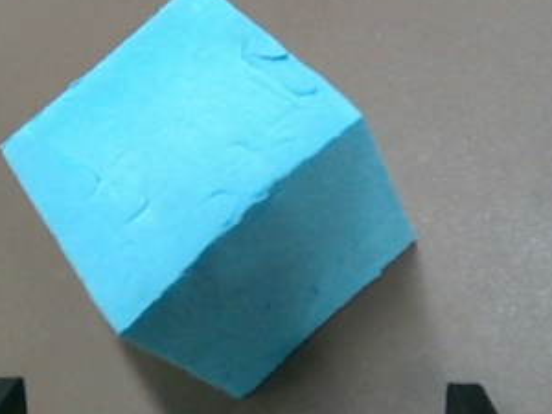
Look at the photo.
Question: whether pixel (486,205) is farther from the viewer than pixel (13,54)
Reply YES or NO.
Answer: NO

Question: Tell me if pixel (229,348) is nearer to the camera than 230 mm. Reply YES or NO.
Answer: YES

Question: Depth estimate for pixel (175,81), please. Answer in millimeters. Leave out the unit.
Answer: 149

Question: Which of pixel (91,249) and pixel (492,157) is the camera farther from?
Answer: pixel (492,157)

